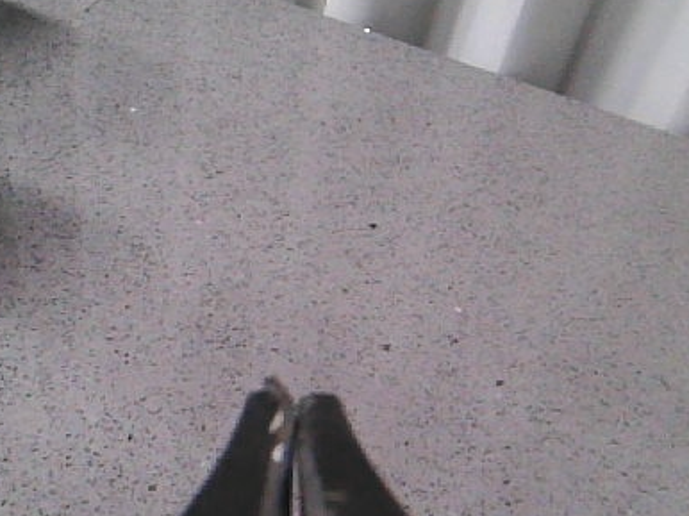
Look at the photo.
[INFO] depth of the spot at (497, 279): 20.2 in
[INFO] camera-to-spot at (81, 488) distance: 14.8 in
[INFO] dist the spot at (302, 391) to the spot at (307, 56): 11.9 in
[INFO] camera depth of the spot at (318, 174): 21.7 in
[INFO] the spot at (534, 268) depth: 20.7 in
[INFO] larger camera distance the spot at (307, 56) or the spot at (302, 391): The spot at (307, 56)
